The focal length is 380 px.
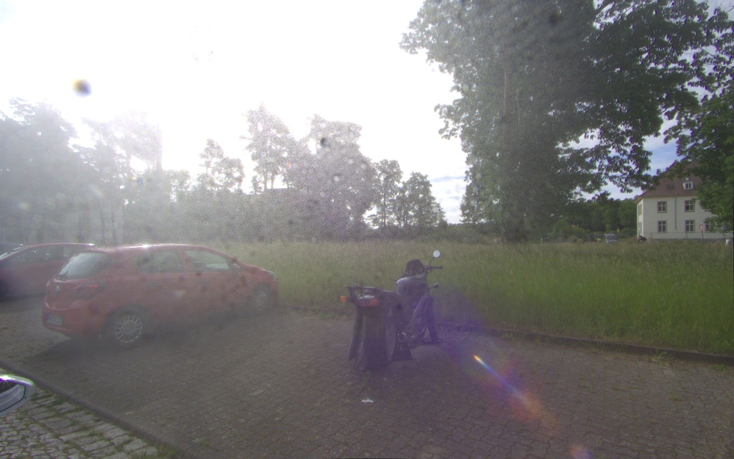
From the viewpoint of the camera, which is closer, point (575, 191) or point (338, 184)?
point (575, 191)

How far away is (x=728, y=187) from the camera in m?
34.7

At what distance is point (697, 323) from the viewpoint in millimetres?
5114

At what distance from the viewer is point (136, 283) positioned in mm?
5570

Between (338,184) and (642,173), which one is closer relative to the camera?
(642,173)

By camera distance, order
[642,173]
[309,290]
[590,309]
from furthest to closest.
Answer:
[642,173] > [309,290] > [590,309]

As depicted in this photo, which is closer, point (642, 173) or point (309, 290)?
point (309, 290)

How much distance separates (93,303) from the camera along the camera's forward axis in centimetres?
514

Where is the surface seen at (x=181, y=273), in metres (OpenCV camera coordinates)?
(-3.06, 0.58, 6.19)

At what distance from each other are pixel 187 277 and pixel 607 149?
25.7m

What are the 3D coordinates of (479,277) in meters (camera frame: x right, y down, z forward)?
(2.05, 0.71, 6.90)

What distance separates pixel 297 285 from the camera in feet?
28.7

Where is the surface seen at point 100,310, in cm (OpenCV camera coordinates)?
(-367, 97, 516)

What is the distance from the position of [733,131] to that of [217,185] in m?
76.9

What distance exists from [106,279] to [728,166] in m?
49.6

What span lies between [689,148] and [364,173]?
120ft

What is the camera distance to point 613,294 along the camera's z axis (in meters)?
5.54

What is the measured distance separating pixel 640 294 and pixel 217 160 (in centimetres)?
8015

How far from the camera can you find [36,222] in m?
49.5

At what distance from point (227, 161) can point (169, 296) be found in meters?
75.9

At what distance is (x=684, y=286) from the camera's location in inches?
233

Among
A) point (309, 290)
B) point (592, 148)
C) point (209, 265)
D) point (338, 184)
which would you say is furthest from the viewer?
point (338, 184)

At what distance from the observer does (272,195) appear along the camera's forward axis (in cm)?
5641
